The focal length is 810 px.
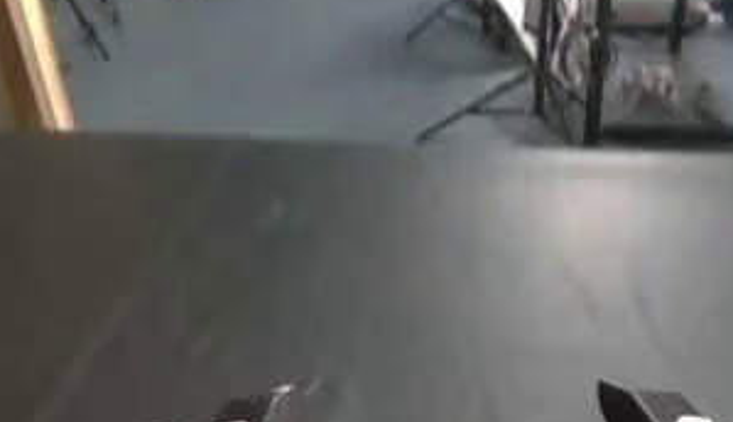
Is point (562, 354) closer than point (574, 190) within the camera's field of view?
Yes

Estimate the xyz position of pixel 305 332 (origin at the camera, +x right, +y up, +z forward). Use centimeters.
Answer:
(-3.0, -6.0, 39.9)

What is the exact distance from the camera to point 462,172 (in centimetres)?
53.7

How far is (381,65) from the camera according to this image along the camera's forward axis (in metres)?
3.098

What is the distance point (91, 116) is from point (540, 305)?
2.590m

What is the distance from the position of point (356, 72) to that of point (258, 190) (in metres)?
2.576

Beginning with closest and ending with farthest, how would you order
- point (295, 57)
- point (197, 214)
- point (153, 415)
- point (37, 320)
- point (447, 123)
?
point (153, 415)
point (37, 320)
point (197, 214)
point (447, 123)
point (295, 57)

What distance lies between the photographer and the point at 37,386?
0.374 metres

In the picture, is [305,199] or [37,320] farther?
[305,199]

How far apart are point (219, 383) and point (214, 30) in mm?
3376

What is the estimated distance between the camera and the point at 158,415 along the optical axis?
35.4cm

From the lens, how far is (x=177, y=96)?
2897 millimetres

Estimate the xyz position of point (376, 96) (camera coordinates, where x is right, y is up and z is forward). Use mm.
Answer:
(37, 396, 2821)

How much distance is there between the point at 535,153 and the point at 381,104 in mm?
2243

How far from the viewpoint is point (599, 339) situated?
38.2 cm

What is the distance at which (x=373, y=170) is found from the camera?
0.543 m

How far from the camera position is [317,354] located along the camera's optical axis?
38.4 centimetres

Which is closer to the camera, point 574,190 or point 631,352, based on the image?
point 631,352

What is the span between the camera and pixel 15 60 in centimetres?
119.8

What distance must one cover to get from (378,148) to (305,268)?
0.152 m

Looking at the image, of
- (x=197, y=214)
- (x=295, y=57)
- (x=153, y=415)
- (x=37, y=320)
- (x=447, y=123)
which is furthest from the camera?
(x=295, y=57)

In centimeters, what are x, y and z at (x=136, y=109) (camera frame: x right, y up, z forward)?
(-78.7, 34.9, 281.8)

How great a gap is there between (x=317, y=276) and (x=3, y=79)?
0.994 meters
